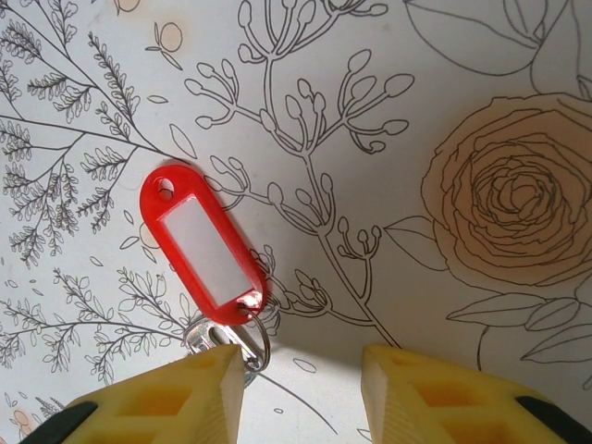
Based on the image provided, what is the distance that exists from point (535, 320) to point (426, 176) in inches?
1.51

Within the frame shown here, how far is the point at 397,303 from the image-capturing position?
0.282ft

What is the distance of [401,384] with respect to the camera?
68 millimetres

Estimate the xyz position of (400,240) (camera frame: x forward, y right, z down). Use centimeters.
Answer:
(8.2, 2.3, 0.4)

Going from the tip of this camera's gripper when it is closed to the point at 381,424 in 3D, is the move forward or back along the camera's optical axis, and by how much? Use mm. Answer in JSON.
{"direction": "back", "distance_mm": 17}

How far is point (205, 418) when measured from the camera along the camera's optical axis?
6.0 centimetres

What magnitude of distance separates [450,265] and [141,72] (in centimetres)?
9.2

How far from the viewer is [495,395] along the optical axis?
0.209 feet

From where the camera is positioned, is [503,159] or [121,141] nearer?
[503,159]

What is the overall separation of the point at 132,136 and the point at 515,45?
0.10 m

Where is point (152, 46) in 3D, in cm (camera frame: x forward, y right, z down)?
(9.3, -3.8, -4.6)

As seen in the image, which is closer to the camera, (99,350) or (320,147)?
(320,147)

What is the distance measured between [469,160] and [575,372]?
50 millimetres

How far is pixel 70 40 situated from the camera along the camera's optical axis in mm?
102

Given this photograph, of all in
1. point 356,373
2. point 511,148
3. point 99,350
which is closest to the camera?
point 511,148

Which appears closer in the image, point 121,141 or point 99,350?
point 121,141

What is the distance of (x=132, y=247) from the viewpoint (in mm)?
113

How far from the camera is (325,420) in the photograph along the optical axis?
0.10 m

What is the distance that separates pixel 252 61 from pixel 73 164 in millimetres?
70

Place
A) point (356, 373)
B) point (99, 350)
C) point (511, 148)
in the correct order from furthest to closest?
point (99, 350)
point (356, 373)
point (511, 148)

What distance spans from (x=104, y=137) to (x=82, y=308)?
6.4 cm

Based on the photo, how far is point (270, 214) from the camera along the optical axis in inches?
3.63

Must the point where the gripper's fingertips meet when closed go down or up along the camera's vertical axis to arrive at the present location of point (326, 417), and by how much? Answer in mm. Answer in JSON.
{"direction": "down", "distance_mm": 20}

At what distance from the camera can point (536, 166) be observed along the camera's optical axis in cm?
6.9

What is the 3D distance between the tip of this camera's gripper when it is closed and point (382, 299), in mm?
26

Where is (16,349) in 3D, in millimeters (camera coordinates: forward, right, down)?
(151, -119, 54)

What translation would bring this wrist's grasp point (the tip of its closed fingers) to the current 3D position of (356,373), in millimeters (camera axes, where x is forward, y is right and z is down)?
(1, 14, 4)
